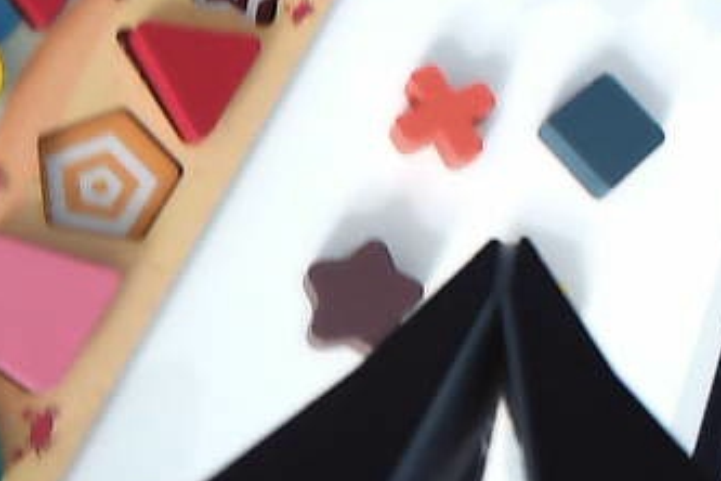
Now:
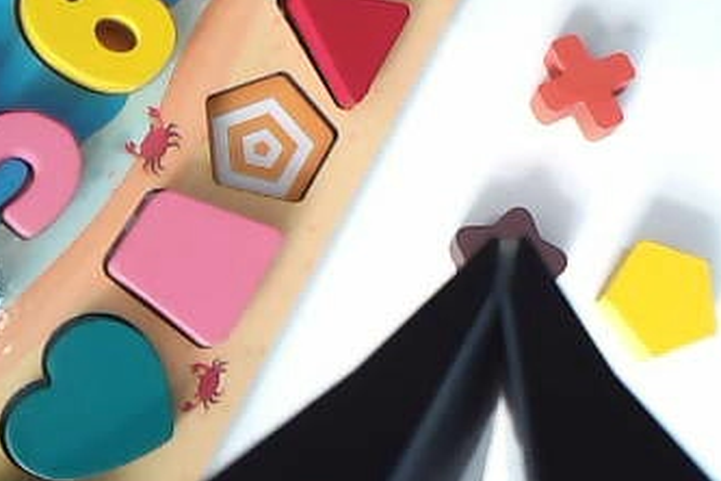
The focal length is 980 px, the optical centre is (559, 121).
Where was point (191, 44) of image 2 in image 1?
[21, 82]
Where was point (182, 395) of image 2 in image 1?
[12, 444]
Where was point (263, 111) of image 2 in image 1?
[101, 149]
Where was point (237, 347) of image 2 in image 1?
[72, 392]
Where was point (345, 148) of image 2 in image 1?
[191, 184]
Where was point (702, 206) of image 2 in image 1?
[563, 231]
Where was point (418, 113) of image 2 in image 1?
[274, 145]
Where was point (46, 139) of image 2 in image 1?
out of view
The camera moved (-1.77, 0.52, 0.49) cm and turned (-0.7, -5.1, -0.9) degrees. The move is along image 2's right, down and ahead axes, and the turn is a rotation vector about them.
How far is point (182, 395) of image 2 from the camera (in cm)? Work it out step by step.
Same point in image 1: (12, 444)
Lens distortion: small
Corrected for the turn = (12, 444) rotated by (0.7, 5.1, 0.9) degrees = (118, 409)
Disparity in x = 118 - 182 = -64 px
Pixels from centre = 118 - 559 = -441 px
Depth = (focal length × move right - pixels from centre × move ahead) / disparity = (980 × (-1.77) - (-441) × 0.49) / (-64) = (-1734.6 - (-216.09)) / (-64) = -1518.51 / (-64) = 23.7 cm
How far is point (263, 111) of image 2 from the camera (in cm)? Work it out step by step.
Same point in image 1: (101, 149)
Lens distortion: small
Corrected for the turn = (101, 149) rotated by (0.7, 5.1, 0.9) degrees = (203, 130)
Disparity in x = 203 - 263 = -60 px
Pixels from centre = 203 - 559 = -356 px
Depth = (focal length × move right - pixels from centre × move ahead) / disparity = (980 × (-1.77) - (-356) × 0.49) / (-60) = (-1734.6 - (-174.44)) / (-60) = -1560.16 / (-60) = 26.0 cm
